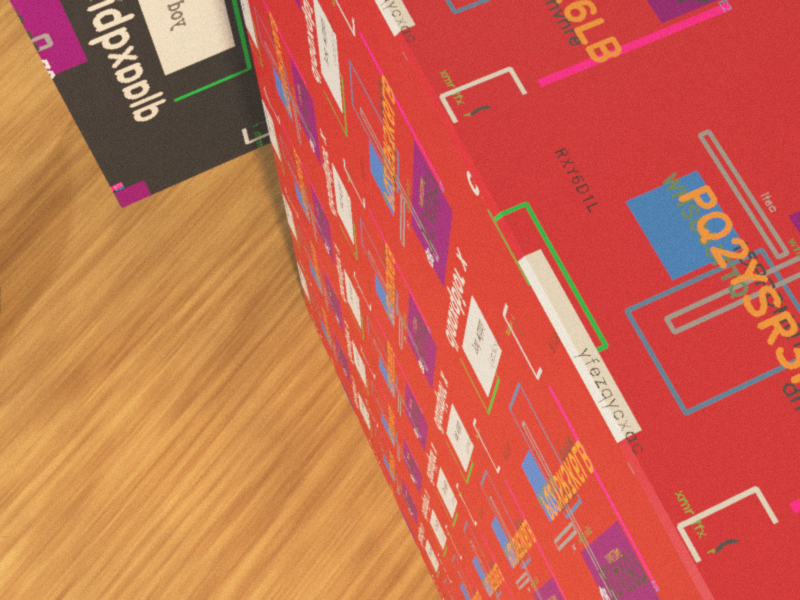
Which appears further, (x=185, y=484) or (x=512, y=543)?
(x=185, y=484)

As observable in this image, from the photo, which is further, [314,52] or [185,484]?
[185,484]

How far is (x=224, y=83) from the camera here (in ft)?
1.380

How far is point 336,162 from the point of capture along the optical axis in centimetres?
21.7

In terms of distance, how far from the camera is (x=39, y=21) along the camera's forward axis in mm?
343

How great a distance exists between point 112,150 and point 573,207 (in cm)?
33.1

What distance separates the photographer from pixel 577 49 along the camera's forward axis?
0.132 metres

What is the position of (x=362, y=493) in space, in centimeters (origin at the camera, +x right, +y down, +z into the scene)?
(-1.5, 7.6, 42.2)

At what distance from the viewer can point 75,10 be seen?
347 mm

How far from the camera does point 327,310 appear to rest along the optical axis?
365 millimetres

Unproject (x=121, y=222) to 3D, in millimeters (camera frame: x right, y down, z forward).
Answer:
(-119, -33, 463)

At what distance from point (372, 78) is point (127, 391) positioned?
0.308m

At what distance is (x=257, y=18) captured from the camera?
0.239 metres

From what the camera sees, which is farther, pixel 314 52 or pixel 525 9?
pixel 314 52

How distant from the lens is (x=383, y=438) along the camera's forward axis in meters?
0.363

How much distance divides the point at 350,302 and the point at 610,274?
0.175 metres

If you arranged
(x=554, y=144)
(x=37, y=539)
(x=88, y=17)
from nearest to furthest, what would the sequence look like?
1. (x=554, y=144)
2. (x=88, y=17)
3. (x=37, y=539)

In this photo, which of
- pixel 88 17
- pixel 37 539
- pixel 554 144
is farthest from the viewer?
pixel 37 539

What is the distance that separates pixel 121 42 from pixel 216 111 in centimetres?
6.9

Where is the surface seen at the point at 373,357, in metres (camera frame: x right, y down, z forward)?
(-0.007, 0.016, 0.295)

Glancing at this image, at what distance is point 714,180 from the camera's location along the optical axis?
0.126m

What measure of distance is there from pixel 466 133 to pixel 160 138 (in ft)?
1.066

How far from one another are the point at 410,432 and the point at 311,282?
0.107m
